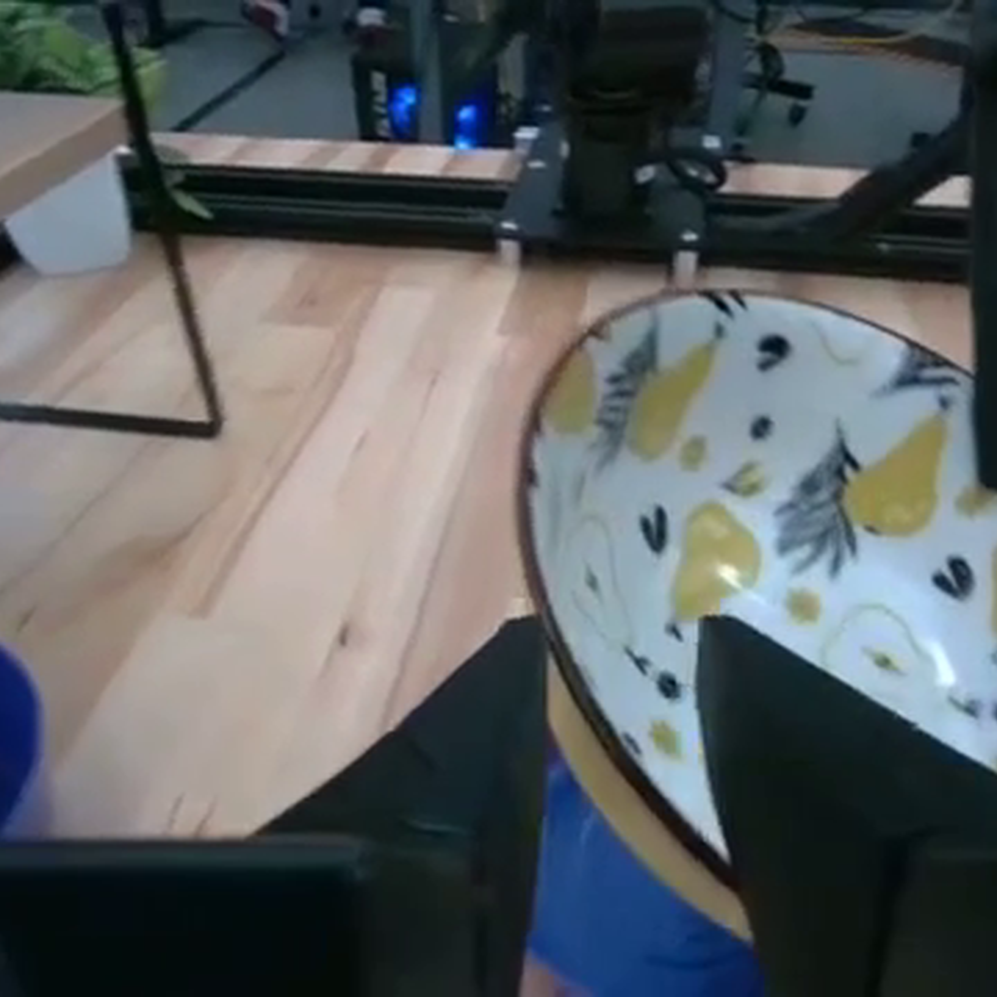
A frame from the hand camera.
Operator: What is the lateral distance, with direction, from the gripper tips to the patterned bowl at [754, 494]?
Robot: 3.4 centimetres to the right.
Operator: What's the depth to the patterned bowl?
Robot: Around 19.3 centimetres.
